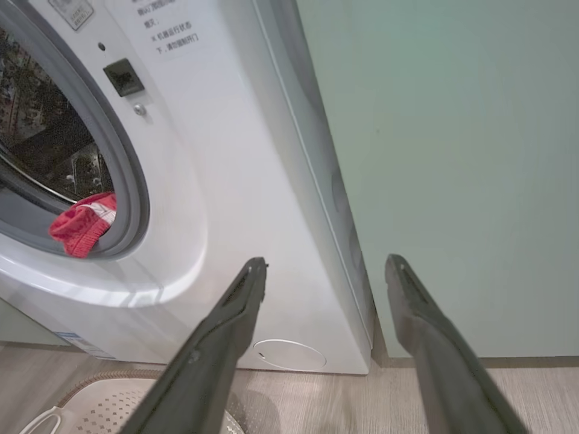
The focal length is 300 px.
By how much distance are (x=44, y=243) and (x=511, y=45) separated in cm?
53.0

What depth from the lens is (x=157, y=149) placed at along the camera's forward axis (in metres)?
0.26

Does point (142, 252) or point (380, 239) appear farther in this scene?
point (142, 252)

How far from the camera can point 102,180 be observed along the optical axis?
0.60m

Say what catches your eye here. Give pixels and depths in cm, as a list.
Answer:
- flat pale green cabinet (510, 169): 18.6 cm
- big white front-loading washing machine (227, 181): 24.1 cm

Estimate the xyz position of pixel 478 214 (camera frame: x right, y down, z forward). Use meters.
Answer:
(0.147, -0.002, 0.215)

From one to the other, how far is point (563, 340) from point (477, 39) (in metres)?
0.35

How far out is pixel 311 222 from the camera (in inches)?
10.22

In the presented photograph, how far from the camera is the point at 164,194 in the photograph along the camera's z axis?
298mm

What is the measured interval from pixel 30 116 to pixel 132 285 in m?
0.37

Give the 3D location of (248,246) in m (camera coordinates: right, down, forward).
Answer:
(-0.038, 0.029, 0.290)

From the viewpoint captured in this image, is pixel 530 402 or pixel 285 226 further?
pixel 530 402

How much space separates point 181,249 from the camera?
0.35 meters

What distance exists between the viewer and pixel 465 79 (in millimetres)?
158

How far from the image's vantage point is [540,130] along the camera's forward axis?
6.51 inches

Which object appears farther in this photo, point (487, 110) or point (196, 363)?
point (487, 110)

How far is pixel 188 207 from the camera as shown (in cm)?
29.8

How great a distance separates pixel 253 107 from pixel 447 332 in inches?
6.82
